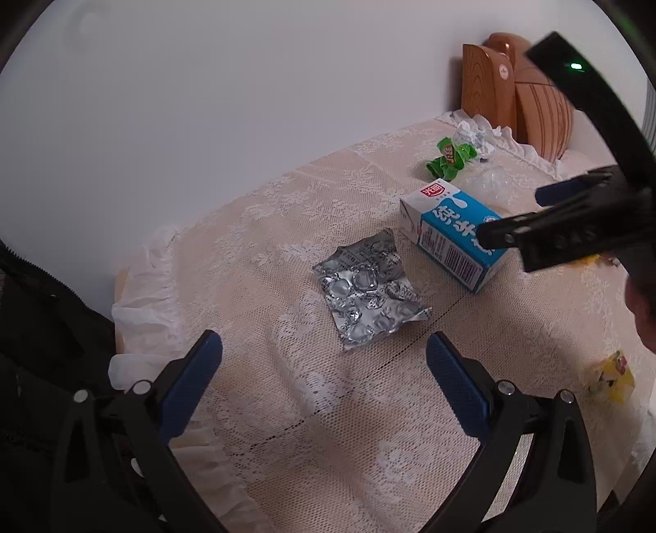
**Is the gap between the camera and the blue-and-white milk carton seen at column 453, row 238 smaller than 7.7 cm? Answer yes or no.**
No

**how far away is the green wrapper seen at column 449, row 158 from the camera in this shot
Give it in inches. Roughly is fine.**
About 10 in

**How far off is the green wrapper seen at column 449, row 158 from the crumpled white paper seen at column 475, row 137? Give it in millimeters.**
About 130 mm

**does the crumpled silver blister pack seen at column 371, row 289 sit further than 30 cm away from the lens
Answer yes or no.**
No

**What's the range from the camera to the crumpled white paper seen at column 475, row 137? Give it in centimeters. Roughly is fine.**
About 32 cm

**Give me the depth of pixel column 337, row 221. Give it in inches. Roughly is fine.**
About 11 in

